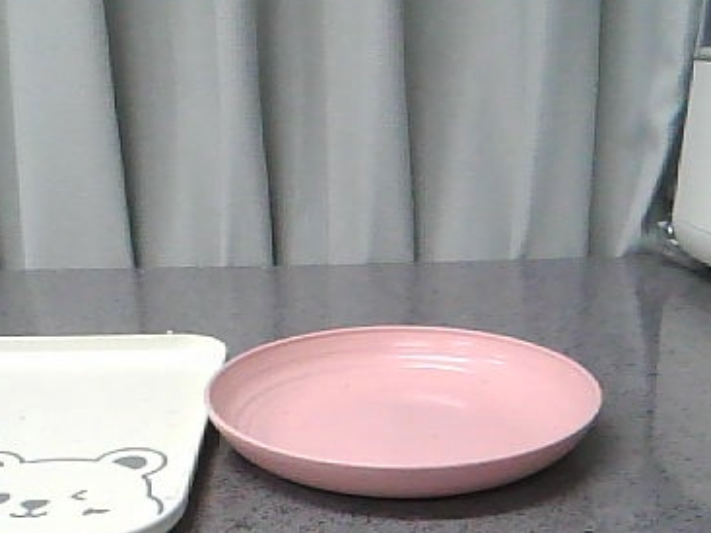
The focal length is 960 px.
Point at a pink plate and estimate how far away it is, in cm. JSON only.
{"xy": [383, 411], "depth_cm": 51.0}
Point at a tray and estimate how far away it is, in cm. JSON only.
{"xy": [33, 448], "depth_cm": 48.0}
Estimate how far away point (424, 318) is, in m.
0.701
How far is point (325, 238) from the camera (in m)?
0.879
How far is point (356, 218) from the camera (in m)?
0.865
